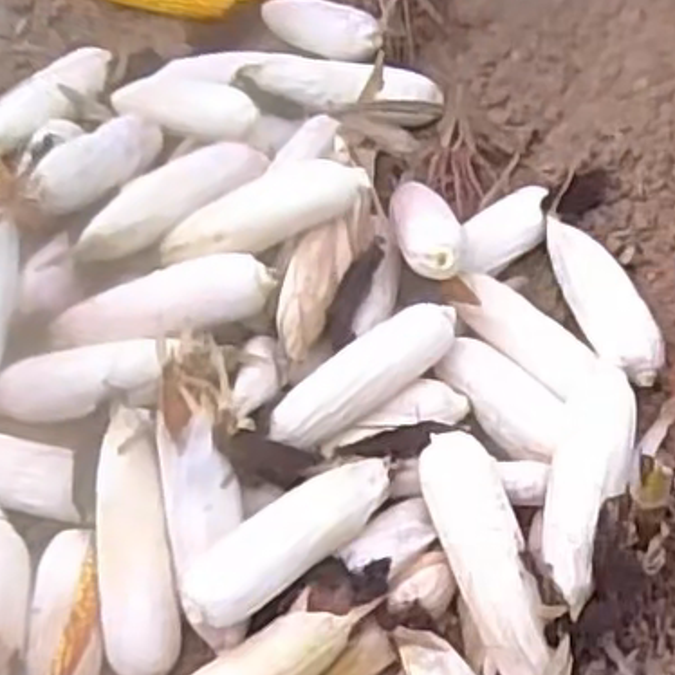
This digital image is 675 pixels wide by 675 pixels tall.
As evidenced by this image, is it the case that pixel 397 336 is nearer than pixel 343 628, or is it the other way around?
pixel 343 628

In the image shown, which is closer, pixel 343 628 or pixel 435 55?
pixel 343 628

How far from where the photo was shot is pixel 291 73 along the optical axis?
1.184 m

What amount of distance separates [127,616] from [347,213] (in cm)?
40.8

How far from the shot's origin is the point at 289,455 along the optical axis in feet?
2.854

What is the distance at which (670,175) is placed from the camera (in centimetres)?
101.0

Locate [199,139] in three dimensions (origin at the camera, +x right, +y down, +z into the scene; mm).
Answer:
(-135, -196, 1132)

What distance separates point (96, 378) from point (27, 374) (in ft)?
0.265

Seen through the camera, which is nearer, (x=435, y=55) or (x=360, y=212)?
(x=360, y=212)

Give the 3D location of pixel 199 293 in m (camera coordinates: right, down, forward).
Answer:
(-0.120, -0.037, 0.984)

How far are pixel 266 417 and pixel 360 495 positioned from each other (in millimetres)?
104

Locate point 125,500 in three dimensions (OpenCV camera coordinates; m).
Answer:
(-0.165, 0.131, 0.858)

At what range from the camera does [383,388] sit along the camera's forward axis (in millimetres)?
899

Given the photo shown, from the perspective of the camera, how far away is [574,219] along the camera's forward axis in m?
1.024

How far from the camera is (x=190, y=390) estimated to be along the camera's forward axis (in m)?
0.844

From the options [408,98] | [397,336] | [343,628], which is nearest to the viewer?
[343,628]

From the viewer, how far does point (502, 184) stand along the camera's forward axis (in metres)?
1.095

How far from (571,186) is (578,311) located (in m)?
0.142

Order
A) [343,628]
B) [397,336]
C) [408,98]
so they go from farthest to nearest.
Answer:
[408,98] → [397,336] → [343,628]

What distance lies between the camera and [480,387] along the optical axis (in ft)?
3.047

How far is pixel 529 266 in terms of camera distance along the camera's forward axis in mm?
1026

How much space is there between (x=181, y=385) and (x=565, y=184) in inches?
16.74

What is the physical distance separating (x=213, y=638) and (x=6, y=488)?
218mm
